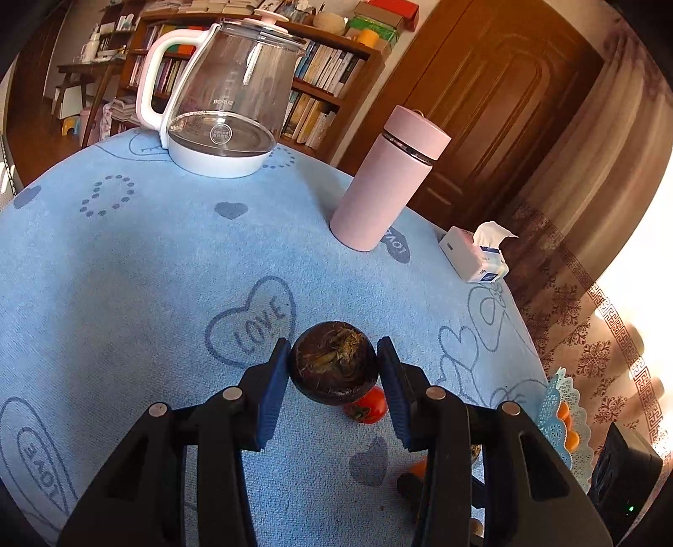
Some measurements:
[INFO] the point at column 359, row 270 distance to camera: 264 mm
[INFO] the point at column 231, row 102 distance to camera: 219 mm
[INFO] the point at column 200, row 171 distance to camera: 244 mm
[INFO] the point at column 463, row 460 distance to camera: 46 mm
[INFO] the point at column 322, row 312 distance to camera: 206 mm
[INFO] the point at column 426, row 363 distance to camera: 221 mm
